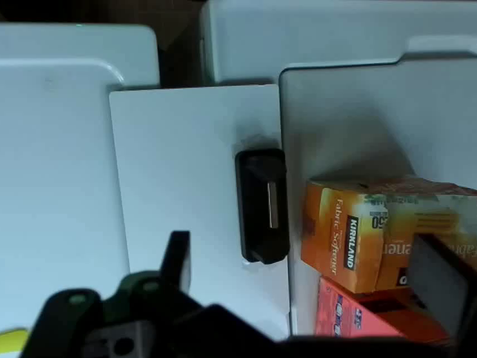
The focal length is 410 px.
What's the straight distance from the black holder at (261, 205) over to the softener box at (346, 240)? 4 in
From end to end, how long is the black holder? 5 in
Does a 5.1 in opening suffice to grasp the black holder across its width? yes
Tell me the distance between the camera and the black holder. 20 in
